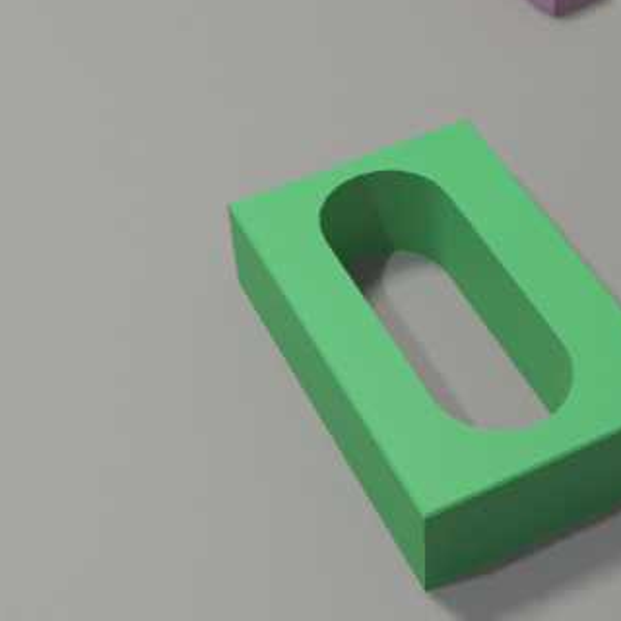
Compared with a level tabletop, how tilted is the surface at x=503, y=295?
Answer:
roughly 90 degrees
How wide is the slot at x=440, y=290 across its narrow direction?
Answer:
roughly 2.5cm
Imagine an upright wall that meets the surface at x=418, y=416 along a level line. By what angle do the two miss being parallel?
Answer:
roughly 90 degrees
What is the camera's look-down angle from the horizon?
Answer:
roughly 49 degrees
